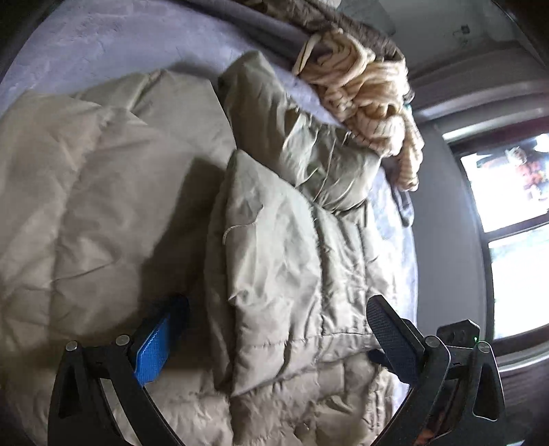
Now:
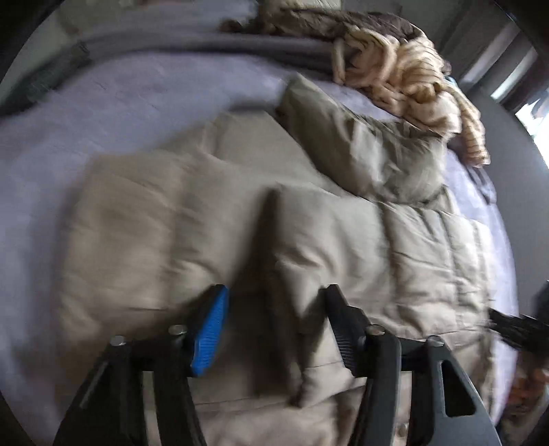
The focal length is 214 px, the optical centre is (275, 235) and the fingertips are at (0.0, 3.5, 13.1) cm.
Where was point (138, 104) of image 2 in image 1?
[91, 39]
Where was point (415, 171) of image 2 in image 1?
[341, 180]
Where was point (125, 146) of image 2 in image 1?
[56, 84]
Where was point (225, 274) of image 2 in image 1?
[127, 257]
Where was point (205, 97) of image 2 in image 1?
[156, 48]
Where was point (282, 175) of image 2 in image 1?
[201, 152]
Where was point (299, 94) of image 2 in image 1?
[251, 72]
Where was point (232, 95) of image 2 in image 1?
[184, 54]
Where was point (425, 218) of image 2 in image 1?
[344, 226]
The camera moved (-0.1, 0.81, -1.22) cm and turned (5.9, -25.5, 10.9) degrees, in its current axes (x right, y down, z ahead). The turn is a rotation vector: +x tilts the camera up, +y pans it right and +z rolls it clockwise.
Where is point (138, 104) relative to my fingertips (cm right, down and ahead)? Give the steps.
Match in image 1: (91, 39)
Lens distortion: too large to triangulate
Depth by eye ~ 18.8 cm
Right of the camera ~ -17.2 cm
Down from the camera ~ -16.5 cm
Offset = (right, down, depth) - fingertips = (-17.2, -16.5, 18.8) - (0.0, 3.5, 13.1) = (-17.2, -20.0, 5.7) cm
Is that point where the fingertips would close? no
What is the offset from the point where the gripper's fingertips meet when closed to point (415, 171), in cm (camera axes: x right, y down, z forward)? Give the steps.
Match in image 1: (341, 180)
Lens distortion: too large to triangulate
Depth by eye ~ 19.4 cm
Right of the camera ~ 15.6 cm
Down from the camera ~ -7.2 cm
Offset = (right, down, depth) - fingertips = (15.6, -7.2, 19.4) - (0.0, 3.5, 13.1) = (15.6, -10.7, 6.3) cm
Is that point where the fingertips would close? no
